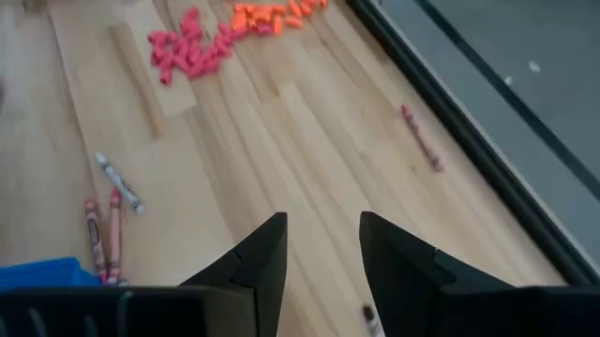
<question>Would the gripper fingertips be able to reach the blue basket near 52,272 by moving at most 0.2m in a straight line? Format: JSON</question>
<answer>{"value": false}</answer>
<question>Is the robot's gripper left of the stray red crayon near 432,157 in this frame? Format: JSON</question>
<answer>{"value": true}</answer>
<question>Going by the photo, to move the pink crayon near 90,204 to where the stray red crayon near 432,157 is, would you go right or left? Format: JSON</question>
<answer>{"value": "right"}</answer>
